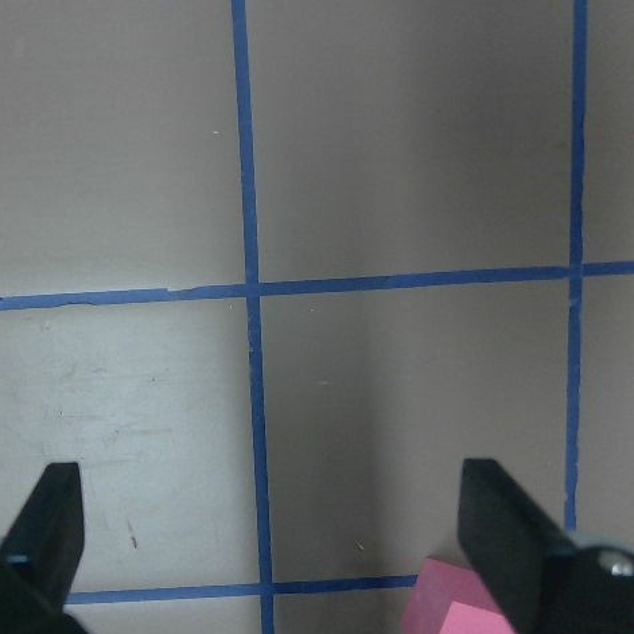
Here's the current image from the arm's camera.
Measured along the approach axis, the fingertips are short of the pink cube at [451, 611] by 0.24m.
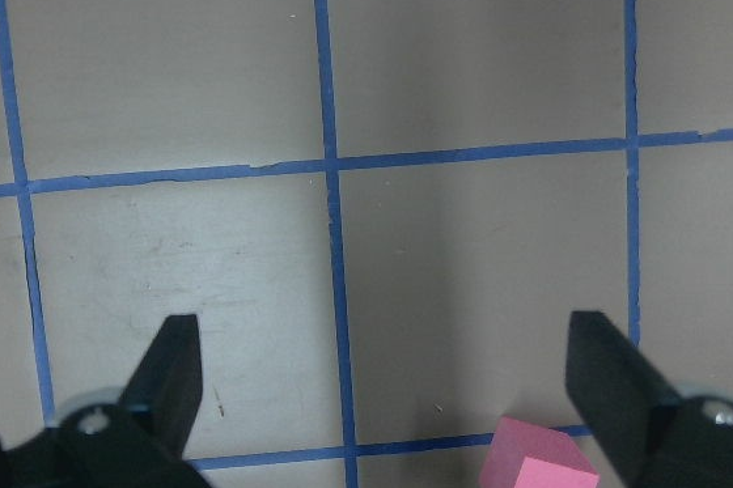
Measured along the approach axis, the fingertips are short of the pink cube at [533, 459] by 0.25m.
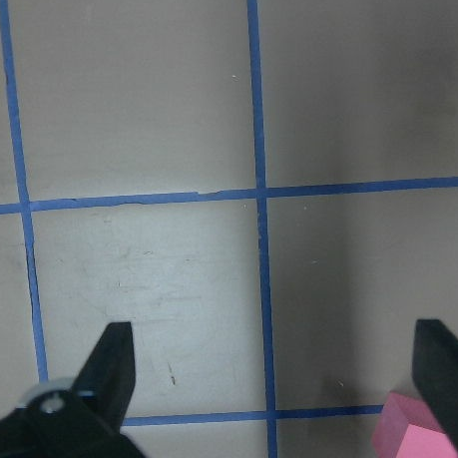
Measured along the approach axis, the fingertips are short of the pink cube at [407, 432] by 0.24m.
